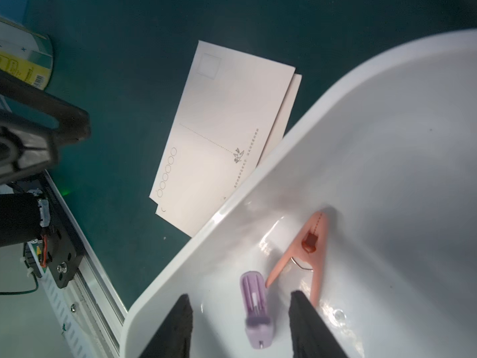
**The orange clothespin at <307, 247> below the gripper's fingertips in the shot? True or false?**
False

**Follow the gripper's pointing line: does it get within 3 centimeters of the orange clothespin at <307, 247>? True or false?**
False

